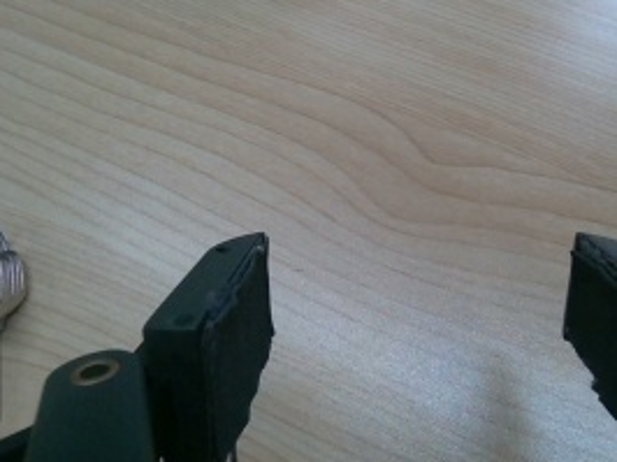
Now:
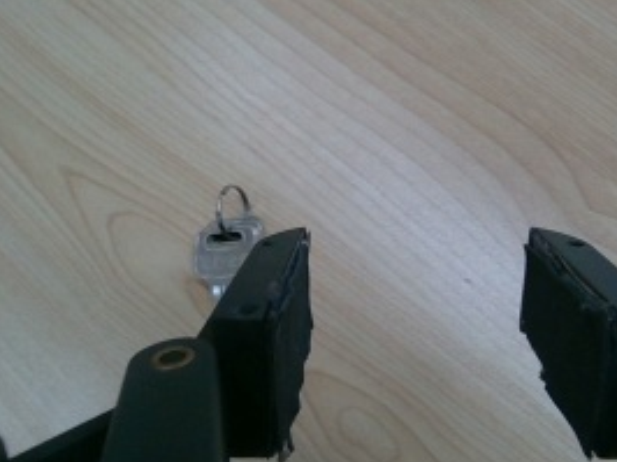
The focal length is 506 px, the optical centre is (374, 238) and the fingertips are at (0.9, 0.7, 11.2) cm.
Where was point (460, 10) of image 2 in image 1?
[257, 10]
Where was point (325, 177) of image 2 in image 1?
[108, 191]
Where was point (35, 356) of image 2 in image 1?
out of view
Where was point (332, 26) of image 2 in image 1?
[115, 46]
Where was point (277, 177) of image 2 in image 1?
[46, 203]
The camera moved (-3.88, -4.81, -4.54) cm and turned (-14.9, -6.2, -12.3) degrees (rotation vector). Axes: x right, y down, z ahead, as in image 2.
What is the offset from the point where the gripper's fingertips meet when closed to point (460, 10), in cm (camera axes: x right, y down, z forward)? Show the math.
In image 1: (257, 10)
Lens distortion: small
Corrected for the turn = (257, 10) rotated by (14.9, 6.2, 12.3) degrees = (372, -186)
Parallax in y = -186 - 10 = -196 px
Pixels from centre = -186 - 238 = -424 px
Depth = (focal length * move down - pixels from centre * move ahead) / parallax = (506 * (-4.81) - (-424) * (-4.54)) / (-196) = (-2433.86 - 1924.96) / (-196) = -4358.82 / (-196) = 22.2 cm
Right of the camera = (x - centre x) * depth / focal length = (460 - 374) * 22.2 / 506 = 3.8 cm
Down from the camera = (y - centre y) * depth / focal length = (10 - 238) * 22.2 / 506 = -10.0 cm
From the fingertips = (right, down, depth) - fingertips = (3.8, -10.0, 22.2) - (0.9, 0.7, 11.2) = (2.9, -10.7, 11.0) cm
Between the fingers? no
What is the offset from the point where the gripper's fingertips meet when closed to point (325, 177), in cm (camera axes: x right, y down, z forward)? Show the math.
In image 1: (108, 191)
Lens distortion: small
Corrected for the turn = (108, 191) rotated by (14.9, 6.2, 12.3) degrees = (188, 6)
Parallax in y = 6 - 177 = -171 px
Pixels from centre = 6 - 238 = -232 px
Depth = (focal length * move down - pixels from centre * move ahead) / parallax = (506 * (-4.81) - (-232) * (-4.54)) / (-171) = (-2433.86 - 1053.28) / (-171) = -3487.14 / (-171) = 20.4 cm
Right of the camera = (x - centre x) * depth / focal length = (325 - 374) * 20.4 / 506 = -2.0 cm
Down from the camera = (y - centre y) * depth / focal length = (177 - 238) * 20.4 / 506 = -2.5 cm
From the fingertips = (right, down, depth) - fingertips = (-2.0, -2.5, 20.4) - (0.9, 0.7, 11.2) = (-2.9, -3.2, 9.2) cm
Between the fingers? no
